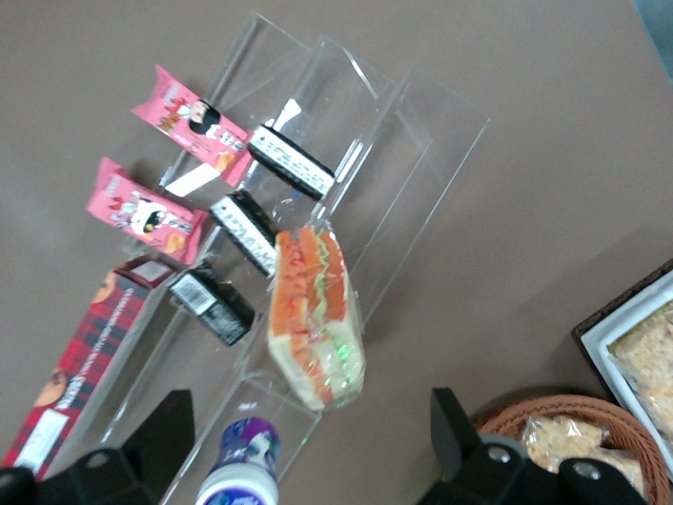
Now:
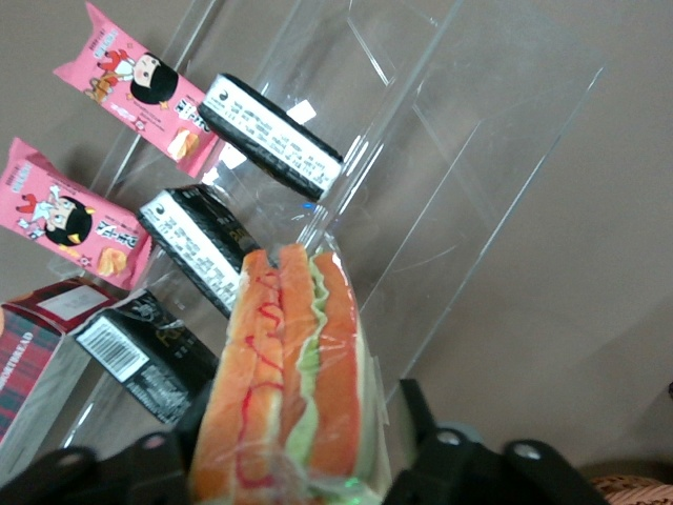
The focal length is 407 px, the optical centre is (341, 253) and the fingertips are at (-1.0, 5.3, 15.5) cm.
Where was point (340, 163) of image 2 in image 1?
[333, 177]
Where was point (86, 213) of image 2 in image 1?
[158, 209]
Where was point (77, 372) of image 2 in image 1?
[147, 322]
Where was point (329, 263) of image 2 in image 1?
[328, 237]
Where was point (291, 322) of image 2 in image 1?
[309, 267]
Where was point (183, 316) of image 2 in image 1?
[226, 278]
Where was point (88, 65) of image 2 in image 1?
[159, 108]
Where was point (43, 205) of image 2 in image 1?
[127, 204]
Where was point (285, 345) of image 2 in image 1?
[307, 278]
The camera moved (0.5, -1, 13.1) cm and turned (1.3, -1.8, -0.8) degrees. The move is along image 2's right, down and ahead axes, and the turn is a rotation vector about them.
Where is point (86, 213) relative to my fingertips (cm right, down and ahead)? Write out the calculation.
In image 1: (158, 209)
Lens distortion: small
With the camera's turn undone = (158, 209) rotated by (-1.3, 1.8, 0.8) degrees = (174, 216)
Shift in x = 174 − 86 = 88 px
Pixels from centre = 174 − 341 = -167 px
Depth = (focal length × move right − pixels from centre × move ahead) / shift = (407 × 0.5 − (-167) × 13.1) / 88 = (203.5 − (-2187.7)) / 88 = 2391.2 / 88 = 27.2 cm
Right of the camera ≈ -17.2 cm
Down from the camera ≈ -2.7 cm
From the fingertips = (right, down, depth) − fingertips = (-17.2, -2.7, 27.2) − (-1.0, 5.3, 15.5) = (-16.2, -8.0, 11.7) cm
Between the fingers? no
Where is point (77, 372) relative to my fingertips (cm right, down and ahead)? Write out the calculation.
In image 1: (147, 322)
Lens distortion: small
With the camera's turn undone = (147, 322) rotated by (-1.3, 1.8, 0.8) degrees = (161, 328)
Shift in x = 161 − 77 = 84 px
Pixels from centre = 161 − 341 = -180 px
Depth = (focal length × move right − pixels from centre × move ahead) / shift = (407 × 0.5 − (-180) × 13.1) / 84 = (203.5 − (-2358)) / 84 = 2561.5 / 84 = 30.5 cm
Right of the camera ≈ -20.0 cm
Down from the camera ≈ 9.1 cm
From the fingertips = (right, down, depth) − fingertips = (-20.0, 9.1, 30.5) − (-1.0, 5.3, 15.5) = (-19.0, 3.8, 15.0) cm
Between the fingers? no
